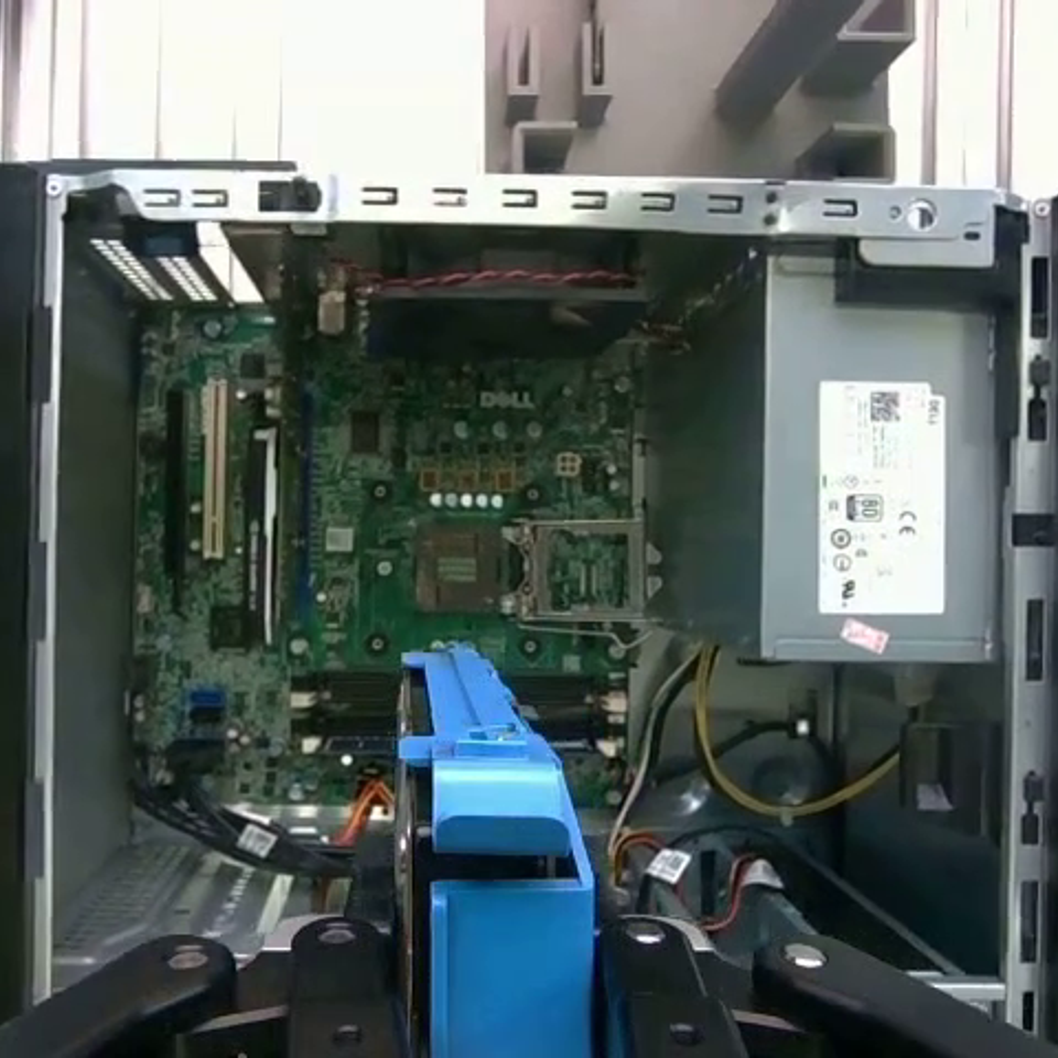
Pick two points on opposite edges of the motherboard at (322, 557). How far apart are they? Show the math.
Real size ≈ 24.7 cm
Opposite edges: (136, 553), (647, 566)
Size in the image = √((647 − 136)² + (566 − 553)²) = 511 px
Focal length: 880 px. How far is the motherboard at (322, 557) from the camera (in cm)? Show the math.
Depth = focal length × real size / size in the image = 880 × 24.7 / 511 = 42.5 cm
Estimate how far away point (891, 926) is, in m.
0.34
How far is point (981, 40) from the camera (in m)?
0.45
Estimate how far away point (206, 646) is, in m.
0.43
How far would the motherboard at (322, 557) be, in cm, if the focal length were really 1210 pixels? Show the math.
Depth = focal length × real size / size in the image = 1210 × 24.7 / 511 = 58.5 cm
